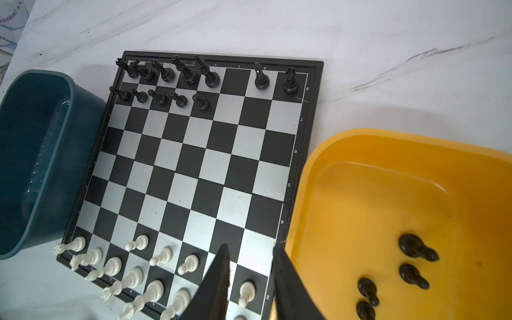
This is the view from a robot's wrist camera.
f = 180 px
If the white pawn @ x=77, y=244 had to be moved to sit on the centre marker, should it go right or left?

right

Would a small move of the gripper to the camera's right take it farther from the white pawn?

yes

